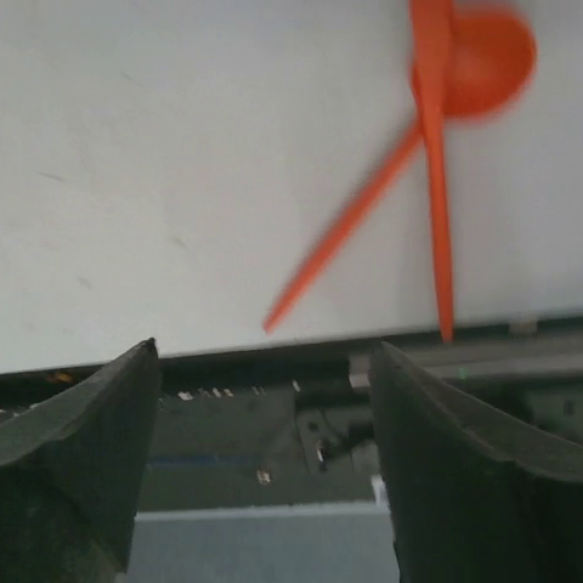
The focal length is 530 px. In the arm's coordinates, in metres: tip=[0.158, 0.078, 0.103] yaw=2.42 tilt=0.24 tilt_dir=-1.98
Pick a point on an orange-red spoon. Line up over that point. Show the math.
Orange-red spoon: at (488, 66)
Going straight down, the gripper lands at: (282, 184)
Gap right in the picture ≈ 0.072 m
Gap up in the picture ≈ 0.056 m
Picture right, in the arm's axes = (cos(yaw), sin(yaw)) = (cos(2.42), sin(2.42)) = (-0.751, 0.661)
Picture up, in the arm's axes = (-sin(yaw), cos(yaw)) = (-0.661, -0.751)
Move = gap right * picture right + gap up * picture up = 0.072 * (-0.751, 0.661) + 0.056 * (-0.661, -0.751) = (-0.091, 0.006) m
Goal = tip + move = (0.158, 0.078) + (-0.091, 0.006) = (0.067, 0.084) m
Length of the move = sqrt((-0.091)^2 + 0.006^2) = 0.091 m
Lined up before the move (within 0.02 m)? 0.091 >= 0.02, so no
